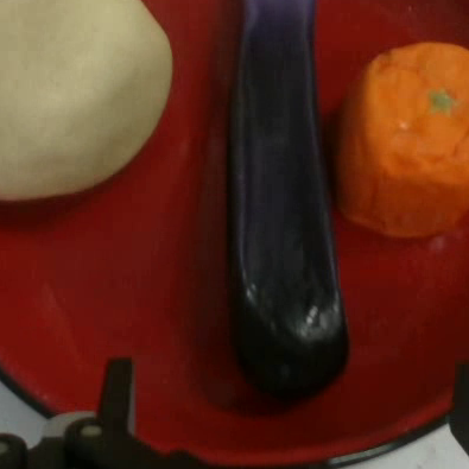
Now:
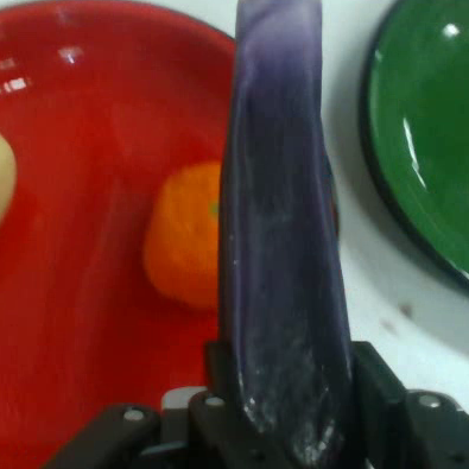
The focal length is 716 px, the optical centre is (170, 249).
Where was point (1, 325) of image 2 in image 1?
[153, 256]
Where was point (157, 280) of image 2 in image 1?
[353, 194]
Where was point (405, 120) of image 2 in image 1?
out of view
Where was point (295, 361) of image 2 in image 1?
moved
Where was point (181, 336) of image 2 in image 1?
[372, 266]
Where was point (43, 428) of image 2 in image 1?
[212, 374]
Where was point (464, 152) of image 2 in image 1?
out of view
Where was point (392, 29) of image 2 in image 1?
out of view
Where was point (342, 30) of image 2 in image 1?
out of view
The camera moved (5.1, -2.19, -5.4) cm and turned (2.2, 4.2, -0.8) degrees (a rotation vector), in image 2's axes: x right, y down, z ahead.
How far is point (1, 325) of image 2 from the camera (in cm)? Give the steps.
In image 1: (153, 256)
Lens distortion: small
Corrected for the turn = (153, 256) rotated by (-2.2, -4.2, 0.8) degrees = (100, 283)
Shift in x = 100 - 1 = 99 px
Pixels from centre = 100 - 170 = -70 px
Depth = (focal length · move right - pixels from centre · move ahead) / shift = (716 · 5.1 - (-70) · (-5.4)) / 99 = (3651.6 - 378) / 99 = 3273.6 / 99 = 33.1 cm
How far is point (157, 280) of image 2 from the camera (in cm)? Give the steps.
In image 1: (353, 194)
Lens distortion: small
Corrected for the turn = (353, 194) rotated by (-2.2, -4.2, 0.8) degrees = (298, 224)
Shift in x = 298 - 157 = 141 px
Pixels from centre = 298 - 170 = 128 px
Depth = (focal length · move right - pixels from centre · move ahead) / shift = (716 · 5.1 - 128 · (-5.4)) / 141 = (3651.6 - (-691.2)) / 141 = 4342.8 / 141 = 30.8 cm
